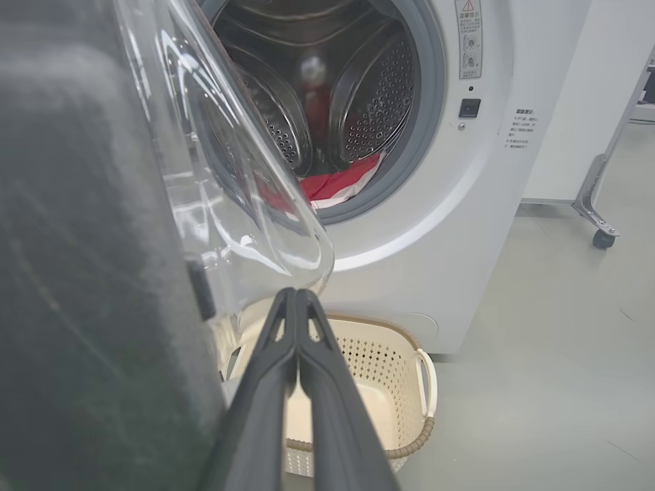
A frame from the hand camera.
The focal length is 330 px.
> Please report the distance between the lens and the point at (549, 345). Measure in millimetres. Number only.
740
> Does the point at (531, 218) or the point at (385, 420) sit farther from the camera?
point at (531, 218)
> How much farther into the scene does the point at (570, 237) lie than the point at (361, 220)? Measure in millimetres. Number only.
637
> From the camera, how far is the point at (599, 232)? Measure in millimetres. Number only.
1096
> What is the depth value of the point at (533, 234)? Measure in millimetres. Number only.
1144
